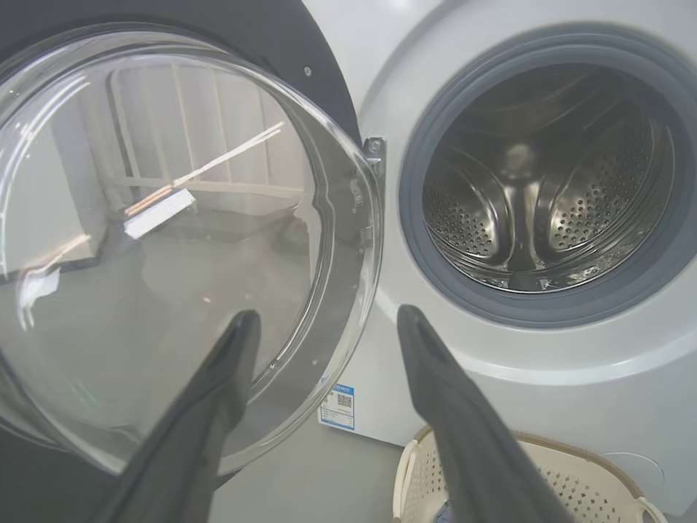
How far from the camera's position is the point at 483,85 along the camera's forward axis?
386mm

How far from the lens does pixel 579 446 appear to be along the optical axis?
49.6 cm

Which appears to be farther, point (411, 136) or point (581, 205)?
point (581, 205)

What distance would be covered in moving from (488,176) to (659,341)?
16.80 inches

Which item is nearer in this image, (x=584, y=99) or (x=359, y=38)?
(x=359, y=38)

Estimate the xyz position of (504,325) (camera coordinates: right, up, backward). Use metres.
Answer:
(0.214, -0.088, -0.487)

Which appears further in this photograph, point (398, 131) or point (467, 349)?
point (467, 349)

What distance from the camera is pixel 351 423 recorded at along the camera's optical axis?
24.95 inches

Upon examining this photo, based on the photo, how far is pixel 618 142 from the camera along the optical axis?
639 millimetres

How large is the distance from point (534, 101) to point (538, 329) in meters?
0.426

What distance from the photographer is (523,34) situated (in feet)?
1.194

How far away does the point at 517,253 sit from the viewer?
782mm

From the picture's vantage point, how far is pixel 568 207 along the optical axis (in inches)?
28.34

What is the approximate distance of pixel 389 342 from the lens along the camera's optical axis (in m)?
0.530

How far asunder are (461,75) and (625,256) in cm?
28.7

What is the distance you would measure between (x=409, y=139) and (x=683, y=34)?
0.875 feet

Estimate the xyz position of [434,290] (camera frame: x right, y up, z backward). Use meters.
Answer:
(0.121, -0.041, -0.499)

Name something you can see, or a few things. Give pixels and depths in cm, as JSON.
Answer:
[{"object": "grey seal", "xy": [412, 188], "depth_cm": 45.4}]
